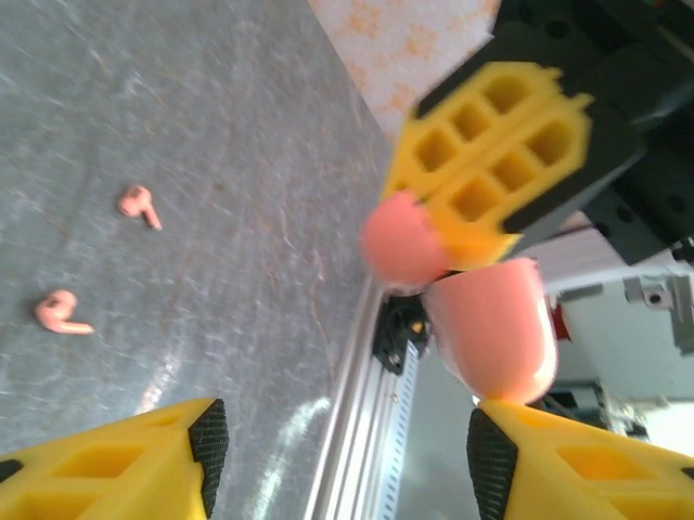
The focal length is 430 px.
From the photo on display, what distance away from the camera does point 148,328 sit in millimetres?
295

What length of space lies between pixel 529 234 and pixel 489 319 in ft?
0.144

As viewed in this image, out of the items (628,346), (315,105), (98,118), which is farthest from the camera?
(628,346)

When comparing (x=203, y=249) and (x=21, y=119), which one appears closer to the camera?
(x=21, y=119)

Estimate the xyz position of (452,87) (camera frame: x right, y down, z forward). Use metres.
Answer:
(0.032, -0.050, 0.122)

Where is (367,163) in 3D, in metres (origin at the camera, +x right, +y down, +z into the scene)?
(0.037, -0.144, 0.629)

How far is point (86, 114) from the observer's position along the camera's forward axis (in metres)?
0.288

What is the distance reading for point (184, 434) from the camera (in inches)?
2.82

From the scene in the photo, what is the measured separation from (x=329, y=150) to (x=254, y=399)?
1.068ft

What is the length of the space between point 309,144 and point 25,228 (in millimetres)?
326

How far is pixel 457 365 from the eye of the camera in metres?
0.089

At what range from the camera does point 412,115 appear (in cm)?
12.6

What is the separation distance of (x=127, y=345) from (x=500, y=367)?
26.5 centimetres

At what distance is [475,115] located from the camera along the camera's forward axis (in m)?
0.121

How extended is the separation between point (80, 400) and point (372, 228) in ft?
0.795

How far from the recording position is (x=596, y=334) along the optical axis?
3.256 meters

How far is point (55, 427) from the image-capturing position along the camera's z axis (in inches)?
9.34

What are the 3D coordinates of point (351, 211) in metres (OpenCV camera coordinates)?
(0.013, -0.065, 0.562)

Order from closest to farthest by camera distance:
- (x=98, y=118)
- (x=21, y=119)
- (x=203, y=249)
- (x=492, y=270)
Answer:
(x=492, y=270), (x=21, y=119), (x=98, y=118), (x=203, y=249)

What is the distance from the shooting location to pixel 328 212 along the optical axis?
0.515 meters

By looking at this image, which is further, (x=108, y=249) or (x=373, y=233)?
(x=108, y=249)

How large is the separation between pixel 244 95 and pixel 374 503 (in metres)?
0.458

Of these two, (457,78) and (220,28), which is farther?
(220,28)
